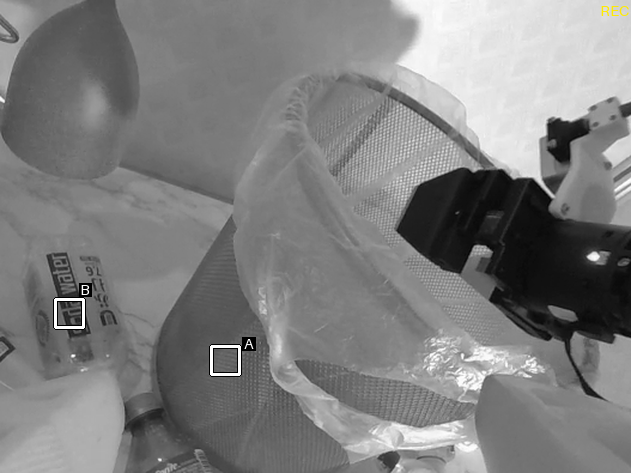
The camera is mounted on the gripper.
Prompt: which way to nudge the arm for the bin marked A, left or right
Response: Left.

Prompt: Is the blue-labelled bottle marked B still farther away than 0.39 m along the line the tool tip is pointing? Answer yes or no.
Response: No.

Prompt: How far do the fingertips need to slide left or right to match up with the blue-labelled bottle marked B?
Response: 0.178 m to the left.

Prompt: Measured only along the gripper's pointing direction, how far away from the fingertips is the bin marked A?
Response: 0.173 m.

